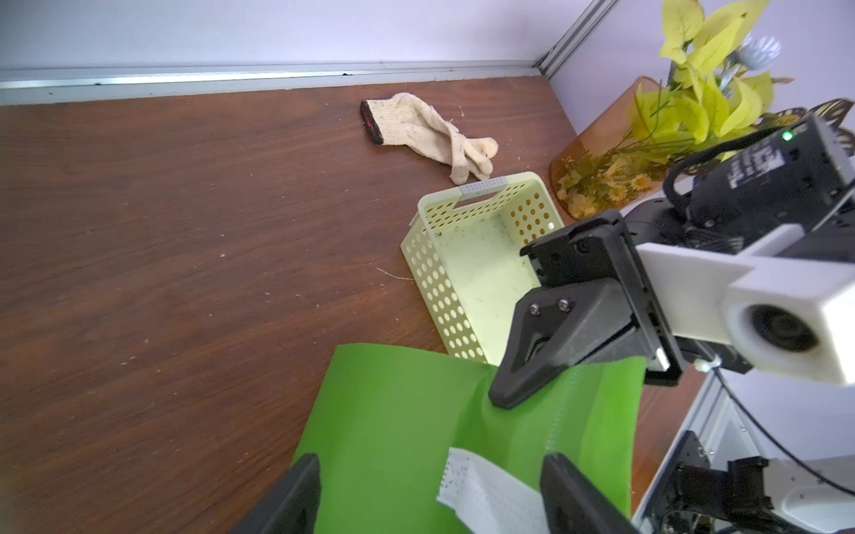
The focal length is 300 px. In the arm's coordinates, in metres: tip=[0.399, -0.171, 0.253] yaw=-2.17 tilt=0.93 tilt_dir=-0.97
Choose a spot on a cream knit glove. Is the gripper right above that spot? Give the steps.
Cream knit glove: at (402, 121)
Going straight down, the gripper lands at: (346, 437)
Error right in the image ≈ 0.061 m
Error up in the image ≈ 0.381 m
Image right, in the arm's axes = (cos(yaw), sin(yaw)) = (cos(-2.17), sin(-2.17)) = (-0.564, -0.826)
Image up, in the arm's axes = (-sin(yaw), cos(yaw)) = (0.826, -0.564)
Move = error right · image right + error up · image up = 0.061 · (-0.564, -0.826) + 0.381 · (0.826, -0.564) = (0.280, -0.265) m
New position = tip + move = (0.399, -0.171) + (0.280, -0.265) = (0.679, -0.436) m
Distance to move = √(0.280² + (-0.265)²) = 0.386 m
Lined up (within 0.02 m)? 0.386 ≥ 0.02, so no
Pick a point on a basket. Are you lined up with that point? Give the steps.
Basket: at (470, 232)
Going straight down, the gripper lands at: (346, 437)
Error right in the image ≈ 0.179 m
Error up in the image ≈ 0.247 m
Image right, in the arm's axes = (cos(yaw), sin(yaw)) = (cos(-2.17), sin(-2.17)) = (-0.564, -0.826)
Image up, in the arm's axes = (-sin(yaw), cos(yaw)) = (0.826, -0.564)
Move = error right · image right + error up · image up = 0.179 · (-0.564, -0.826) + 0.247 · (0.826, -0.564) = (0.103, -0.287) m
New position = tip + move = (0.399, -0.171) + (0.103, -0.287) = (0.502, -0.458) m
Distance to move = √(0.103² + (-0.287)²) = 0.305 m
Lined up (within 0.02 m)? 0.305 ≥ 0.02, so no
